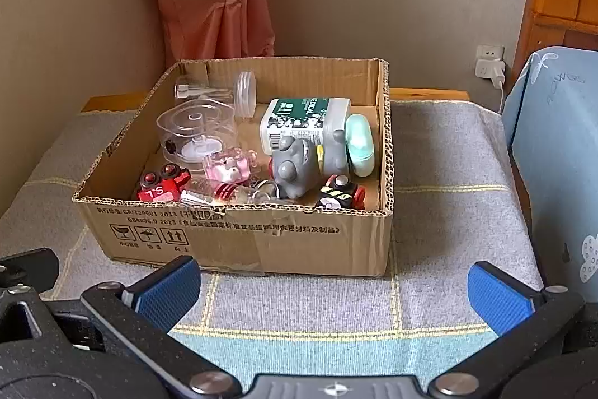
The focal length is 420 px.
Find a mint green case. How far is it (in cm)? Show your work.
Position in the image: (361, 144)
Edge pixels: (354, 113), (365, 177)
Span in pixels = √((365 − 354)² + (177 − 113)²) = 65 px
Actual span ≈ 6.0 cm
Depth = focal length × actual span ÷ span in pixels = 420 × 6.0 ÷ 65 = 38.8 cm
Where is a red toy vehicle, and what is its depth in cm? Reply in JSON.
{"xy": [163, 186], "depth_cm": 34.7}
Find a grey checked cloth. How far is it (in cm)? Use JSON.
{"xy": [451, 230], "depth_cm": 36.7}
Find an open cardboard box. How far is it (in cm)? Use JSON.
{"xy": [238, 241], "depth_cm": 30.2}
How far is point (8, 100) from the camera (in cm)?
43.5
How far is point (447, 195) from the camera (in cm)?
40.1
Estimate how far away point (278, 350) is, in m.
0.282
